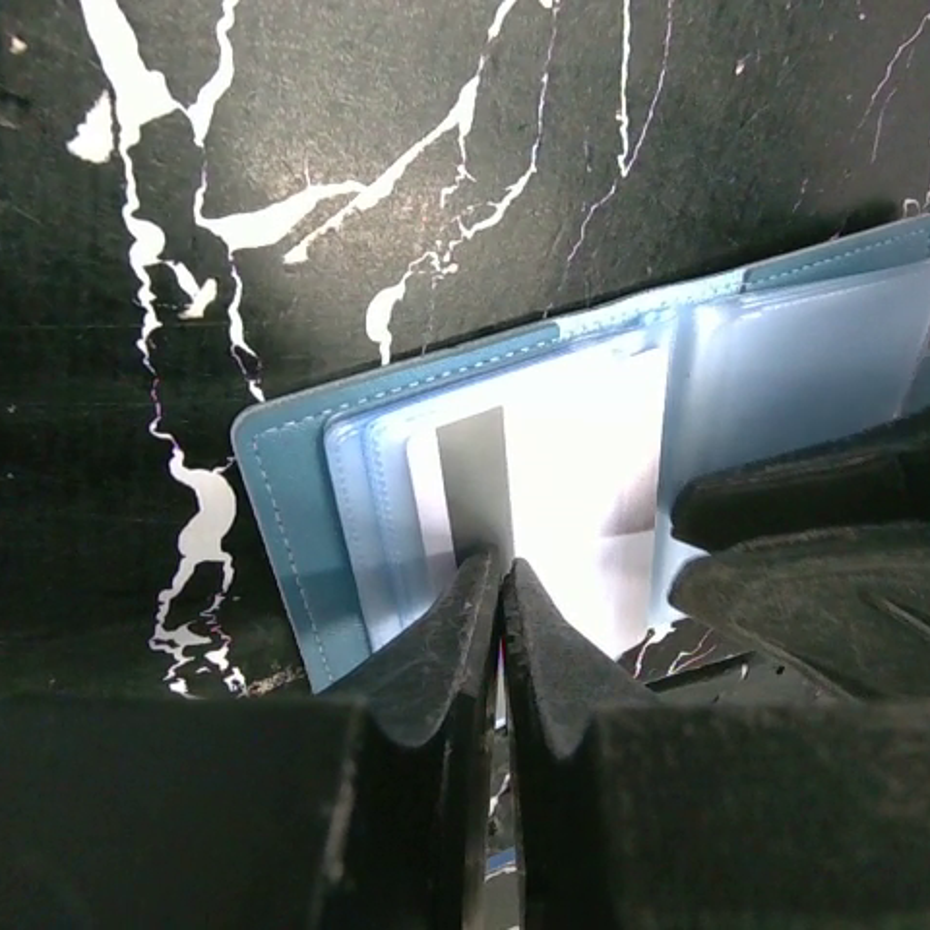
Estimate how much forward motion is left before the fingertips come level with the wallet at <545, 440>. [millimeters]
15 millimeters
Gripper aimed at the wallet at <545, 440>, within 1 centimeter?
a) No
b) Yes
a
